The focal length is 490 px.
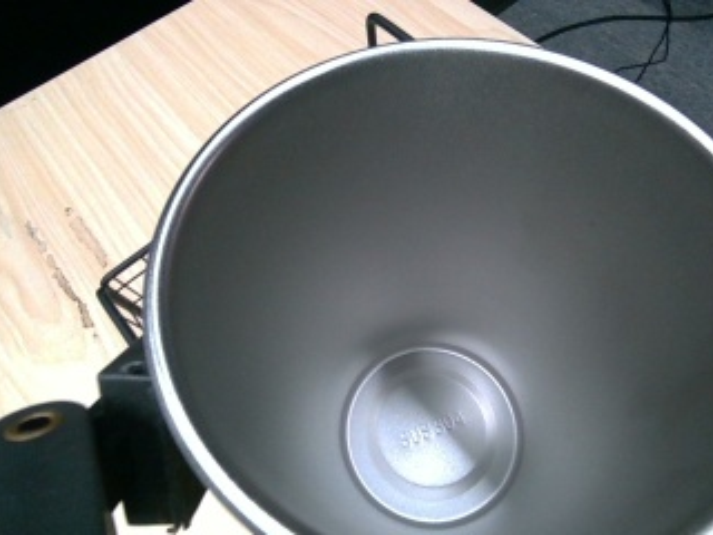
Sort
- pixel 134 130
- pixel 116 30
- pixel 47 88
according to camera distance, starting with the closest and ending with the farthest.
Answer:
1. pixel 134 130
2. pixel 47 88
3. pixel 116 30

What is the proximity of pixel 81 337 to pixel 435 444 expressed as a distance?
0.772ft

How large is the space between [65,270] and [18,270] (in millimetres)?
29

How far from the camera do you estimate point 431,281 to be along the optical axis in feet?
0.37

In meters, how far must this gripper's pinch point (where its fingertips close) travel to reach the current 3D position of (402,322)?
0.01

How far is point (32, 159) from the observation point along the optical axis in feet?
1.12

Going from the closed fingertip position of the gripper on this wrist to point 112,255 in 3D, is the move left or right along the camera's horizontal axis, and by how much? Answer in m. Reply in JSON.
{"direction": "left", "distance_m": 0.162}

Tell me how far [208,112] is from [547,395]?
30.7 centimetres

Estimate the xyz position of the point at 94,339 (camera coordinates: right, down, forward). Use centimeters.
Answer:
(-14.2, 4.0, 27.6)

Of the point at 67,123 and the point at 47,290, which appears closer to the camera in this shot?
the point at 47,290

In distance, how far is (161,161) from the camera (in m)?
0.33

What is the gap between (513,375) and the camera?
0.12m

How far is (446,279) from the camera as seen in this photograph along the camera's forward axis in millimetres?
113

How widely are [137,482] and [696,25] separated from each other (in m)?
1.57

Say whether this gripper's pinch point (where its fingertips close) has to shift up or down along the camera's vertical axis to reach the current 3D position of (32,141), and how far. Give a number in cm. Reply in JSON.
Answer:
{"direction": "up", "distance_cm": 9.3}

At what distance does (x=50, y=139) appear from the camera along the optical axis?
348mm

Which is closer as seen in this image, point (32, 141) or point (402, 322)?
point (402, 322)

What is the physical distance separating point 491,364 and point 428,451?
0.087ft

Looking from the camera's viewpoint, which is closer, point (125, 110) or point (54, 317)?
point (54, 317)

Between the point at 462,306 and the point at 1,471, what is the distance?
0.297ft

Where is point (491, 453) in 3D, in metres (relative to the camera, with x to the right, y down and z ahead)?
(0.032, 0.044, 0.111)

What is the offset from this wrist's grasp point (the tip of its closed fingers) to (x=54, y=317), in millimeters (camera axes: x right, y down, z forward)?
(-187, 22, 175)

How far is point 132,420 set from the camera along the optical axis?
7.1 centimetres

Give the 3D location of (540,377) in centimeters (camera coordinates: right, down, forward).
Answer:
(4.2, 2.5, 10.7)

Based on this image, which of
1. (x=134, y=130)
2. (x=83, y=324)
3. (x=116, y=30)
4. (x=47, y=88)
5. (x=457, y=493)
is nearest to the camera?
(x=457, y=493)

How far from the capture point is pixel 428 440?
4.58 inches

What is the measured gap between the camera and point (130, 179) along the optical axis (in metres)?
0.32
